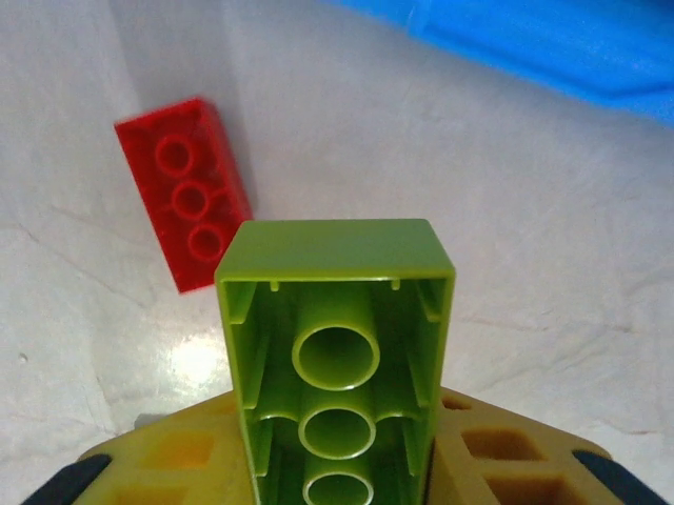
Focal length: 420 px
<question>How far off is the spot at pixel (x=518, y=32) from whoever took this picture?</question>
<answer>approx. 11.4 cm</answer>
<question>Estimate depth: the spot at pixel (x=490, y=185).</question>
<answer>approx. 16.5 cm</answer>
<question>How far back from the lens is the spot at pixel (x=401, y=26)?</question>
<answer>approx. 15.1 cm</answer>
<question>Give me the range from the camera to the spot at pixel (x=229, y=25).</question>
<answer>approx. 15.2 cm</answer>
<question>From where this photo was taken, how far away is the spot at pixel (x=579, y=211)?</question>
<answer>approx. 16.7 cm</answer>
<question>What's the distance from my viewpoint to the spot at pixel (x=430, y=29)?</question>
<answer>approx. 12.9 cm</answer>
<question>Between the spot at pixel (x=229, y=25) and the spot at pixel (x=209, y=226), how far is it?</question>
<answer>approx. 7.5 cm</answer>
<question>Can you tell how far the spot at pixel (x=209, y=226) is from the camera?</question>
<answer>approx. 14.8 cm</answer>
